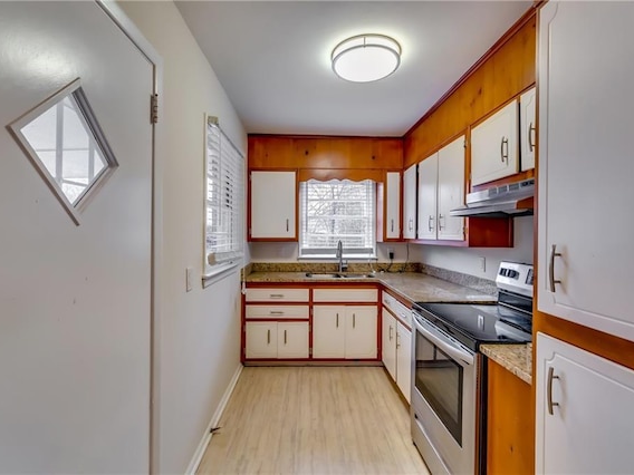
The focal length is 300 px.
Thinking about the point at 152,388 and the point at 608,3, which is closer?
the point at 608,3

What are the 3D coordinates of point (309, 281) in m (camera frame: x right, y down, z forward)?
(-0.08, 0.45, 3.05)

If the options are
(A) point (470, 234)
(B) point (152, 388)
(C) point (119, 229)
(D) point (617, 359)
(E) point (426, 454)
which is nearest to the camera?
(D) point (617, 359)

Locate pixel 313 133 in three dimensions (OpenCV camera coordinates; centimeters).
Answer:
(-5, -117, 332)

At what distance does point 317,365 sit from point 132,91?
2.82 meters

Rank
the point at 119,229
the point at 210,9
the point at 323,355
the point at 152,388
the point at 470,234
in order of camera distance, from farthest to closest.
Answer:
the point at 323,355 > the point at 470,234 > the point at 210,9 > the point at 152,388 > the point at 119,229

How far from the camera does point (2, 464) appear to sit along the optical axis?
0.58 meters

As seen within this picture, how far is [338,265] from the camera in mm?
3578

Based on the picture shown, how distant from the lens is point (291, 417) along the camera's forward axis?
2.19 metres

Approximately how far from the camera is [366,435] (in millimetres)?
2027

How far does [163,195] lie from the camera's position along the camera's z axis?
129cm

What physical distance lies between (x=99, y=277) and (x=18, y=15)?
0.63m

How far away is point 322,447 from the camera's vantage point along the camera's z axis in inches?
74.7

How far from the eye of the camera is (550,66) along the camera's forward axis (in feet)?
3.04

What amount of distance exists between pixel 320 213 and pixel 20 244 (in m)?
3.17

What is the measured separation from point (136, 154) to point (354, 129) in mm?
2562

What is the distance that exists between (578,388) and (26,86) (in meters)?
1.54

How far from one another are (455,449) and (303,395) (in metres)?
1.35

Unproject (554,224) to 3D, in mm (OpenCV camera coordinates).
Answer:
(698, -38, 904)

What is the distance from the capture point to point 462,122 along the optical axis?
221 cm

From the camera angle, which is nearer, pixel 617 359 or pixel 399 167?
pixel 617 359

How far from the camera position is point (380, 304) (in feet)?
10.00
